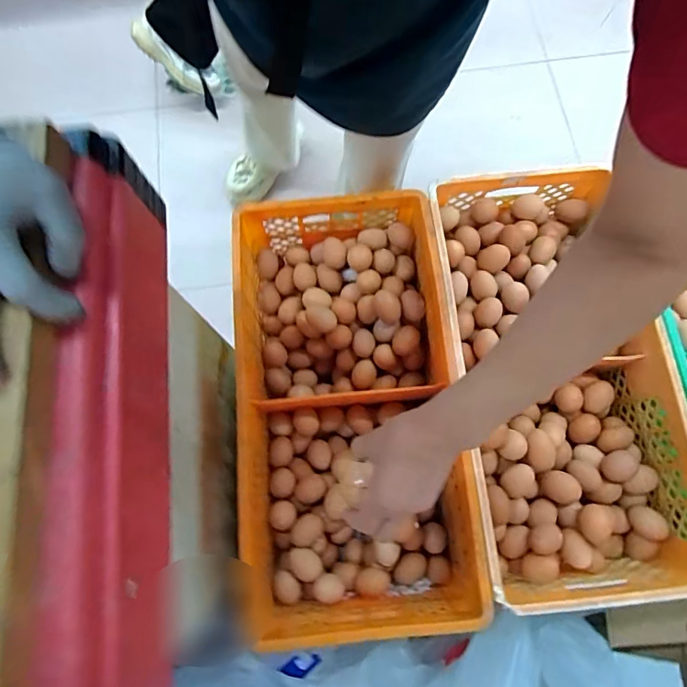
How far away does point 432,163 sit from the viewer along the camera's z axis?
58.97 inches

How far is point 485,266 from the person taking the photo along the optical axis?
771 millimetres

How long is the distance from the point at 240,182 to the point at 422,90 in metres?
0.72

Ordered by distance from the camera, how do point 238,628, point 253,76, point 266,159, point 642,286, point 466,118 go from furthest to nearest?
point 466,118 → point 266,159 → point 253,76 → point 238,628 → point 642,286

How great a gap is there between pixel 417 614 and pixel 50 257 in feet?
2.01

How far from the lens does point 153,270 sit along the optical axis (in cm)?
44.2

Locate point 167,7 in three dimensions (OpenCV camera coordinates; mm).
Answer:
(-443, -845, 1124)

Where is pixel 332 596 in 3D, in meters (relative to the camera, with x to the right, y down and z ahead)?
(-0.017, 0.388, 0.687)

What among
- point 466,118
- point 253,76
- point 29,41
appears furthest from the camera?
point 29,41

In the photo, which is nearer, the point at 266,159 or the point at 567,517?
the point at 567,517

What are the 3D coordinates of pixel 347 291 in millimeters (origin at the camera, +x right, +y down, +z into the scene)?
(8, -94, 815)

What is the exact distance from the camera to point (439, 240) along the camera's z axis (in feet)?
2.31

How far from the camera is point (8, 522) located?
10.50 inches

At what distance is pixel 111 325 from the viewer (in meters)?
0.35

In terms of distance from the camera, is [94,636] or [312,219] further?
[312,219]

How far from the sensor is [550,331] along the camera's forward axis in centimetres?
32.2

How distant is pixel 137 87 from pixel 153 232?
5.981 feet

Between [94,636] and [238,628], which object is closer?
[94,636]

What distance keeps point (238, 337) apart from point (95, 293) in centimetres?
31.7

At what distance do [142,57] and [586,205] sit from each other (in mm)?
1909

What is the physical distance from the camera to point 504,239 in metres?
0.77

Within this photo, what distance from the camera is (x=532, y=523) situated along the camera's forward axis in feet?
2.20

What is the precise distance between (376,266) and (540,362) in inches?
19.44
